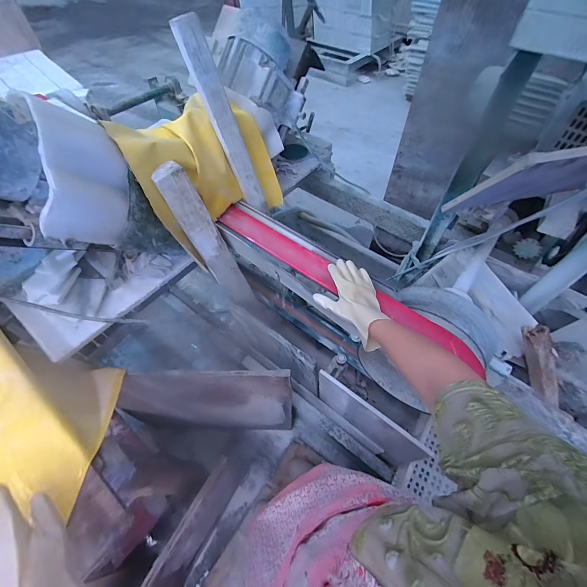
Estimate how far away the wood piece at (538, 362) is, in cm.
89.1
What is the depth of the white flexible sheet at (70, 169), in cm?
54.6
